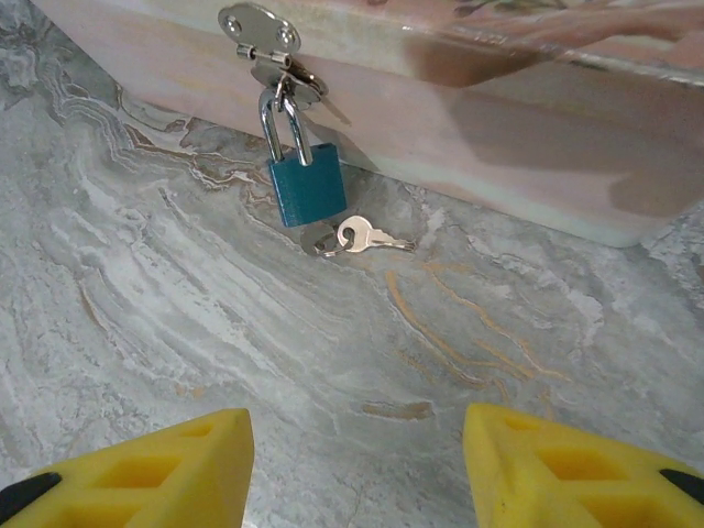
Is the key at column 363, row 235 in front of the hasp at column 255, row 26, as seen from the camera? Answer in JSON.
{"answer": false}

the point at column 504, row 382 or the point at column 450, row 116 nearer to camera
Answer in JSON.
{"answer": "point at column 450, row 116"}

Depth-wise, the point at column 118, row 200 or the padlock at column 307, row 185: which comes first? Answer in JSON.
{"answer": "padlock at column 307, row 185"}

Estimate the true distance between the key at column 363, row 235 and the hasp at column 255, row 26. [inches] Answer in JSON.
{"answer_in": 3.3}

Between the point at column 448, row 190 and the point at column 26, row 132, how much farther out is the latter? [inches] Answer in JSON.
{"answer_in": 2.2}

